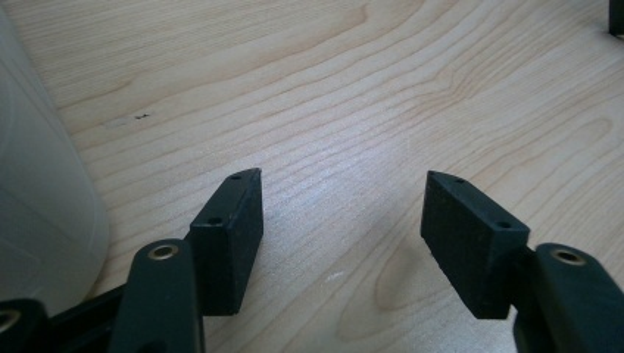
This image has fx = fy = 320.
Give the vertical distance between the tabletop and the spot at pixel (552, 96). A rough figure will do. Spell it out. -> zero millimetres
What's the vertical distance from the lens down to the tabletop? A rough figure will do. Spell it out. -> one hundred three millimetres
